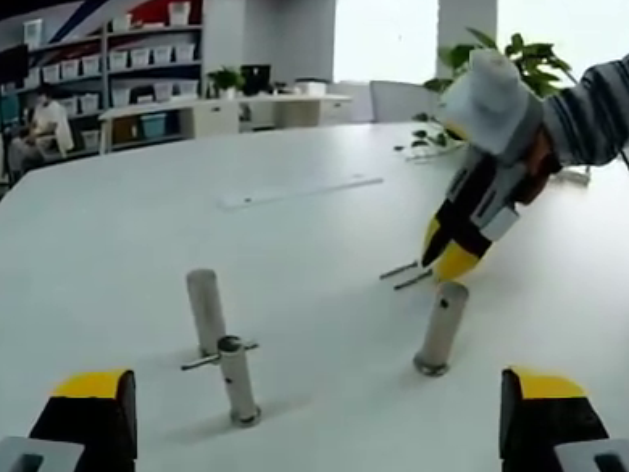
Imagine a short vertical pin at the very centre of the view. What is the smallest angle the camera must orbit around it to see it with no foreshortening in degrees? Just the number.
26
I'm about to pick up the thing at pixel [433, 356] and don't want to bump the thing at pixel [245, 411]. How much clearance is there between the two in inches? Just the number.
4.2
